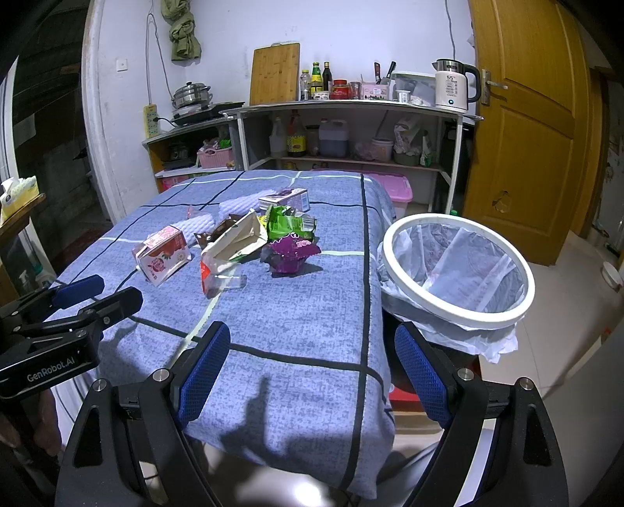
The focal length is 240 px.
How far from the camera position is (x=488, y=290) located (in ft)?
1.09

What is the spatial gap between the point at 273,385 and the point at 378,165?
4.268 ft

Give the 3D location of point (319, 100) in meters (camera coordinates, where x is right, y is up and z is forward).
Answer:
(0.037, 0.670, 0.832)

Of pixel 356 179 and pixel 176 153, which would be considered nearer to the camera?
pixel 356 179

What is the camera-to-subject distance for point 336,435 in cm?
13.6

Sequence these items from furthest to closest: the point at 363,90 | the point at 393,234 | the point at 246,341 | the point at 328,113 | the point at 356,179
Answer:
the point at 328,113 > the point at 363,90 > the point at 356,179 > the point at 393,234 > the point at 246,341

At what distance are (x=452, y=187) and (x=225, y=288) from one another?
1.02 m

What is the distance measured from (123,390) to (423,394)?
11.2 cm

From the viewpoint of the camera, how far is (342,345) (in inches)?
7.69

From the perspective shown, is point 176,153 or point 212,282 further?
point 176,153

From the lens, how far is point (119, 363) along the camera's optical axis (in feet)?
0.55

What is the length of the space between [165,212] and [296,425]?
510 millimetres

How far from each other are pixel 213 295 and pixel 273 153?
4.155 feet

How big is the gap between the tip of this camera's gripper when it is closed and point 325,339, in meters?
0.08

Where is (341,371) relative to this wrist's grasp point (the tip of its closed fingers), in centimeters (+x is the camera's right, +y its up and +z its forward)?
(2.4, -5.0, 4.7)

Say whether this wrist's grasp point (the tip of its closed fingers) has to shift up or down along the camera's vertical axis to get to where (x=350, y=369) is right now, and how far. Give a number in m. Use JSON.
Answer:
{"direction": "down", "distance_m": 0.049}

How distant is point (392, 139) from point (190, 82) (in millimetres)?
1395

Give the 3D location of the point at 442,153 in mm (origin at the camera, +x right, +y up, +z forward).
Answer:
(731, 601, 1083)

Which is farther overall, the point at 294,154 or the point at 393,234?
the point at 294,154

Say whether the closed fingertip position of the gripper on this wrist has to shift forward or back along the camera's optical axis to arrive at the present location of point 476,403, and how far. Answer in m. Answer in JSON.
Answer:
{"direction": "back", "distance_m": 0.077}

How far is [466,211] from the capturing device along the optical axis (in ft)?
3.38

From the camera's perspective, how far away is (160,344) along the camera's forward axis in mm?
193

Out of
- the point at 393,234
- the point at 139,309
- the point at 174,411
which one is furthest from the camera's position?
the point at 393,234

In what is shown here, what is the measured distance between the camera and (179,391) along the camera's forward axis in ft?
0.20

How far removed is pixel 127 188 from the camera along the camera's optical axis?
1.11 m

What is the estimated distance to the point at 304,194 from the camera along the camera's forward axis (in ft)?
1.28

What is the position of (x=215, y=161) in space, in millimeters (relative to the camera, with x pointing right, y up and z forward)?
(-497, 532, 1111)
